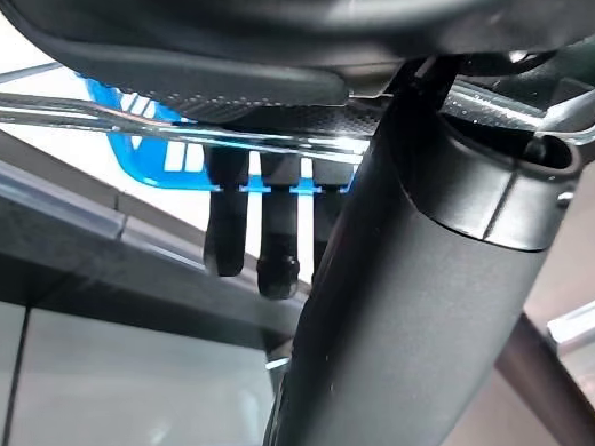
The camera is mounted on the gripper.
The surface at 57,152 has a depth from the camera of 75.4 cm.
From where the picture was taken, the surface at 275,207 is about 20.1 cm away.
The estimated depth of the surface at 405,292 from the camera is 7.9 cm.
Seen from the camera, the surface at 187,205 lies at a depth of 94.9 cm.
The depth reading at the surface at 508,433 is 110.9 cm.
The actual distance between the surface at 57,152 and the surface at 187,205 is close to 29.0 cm.
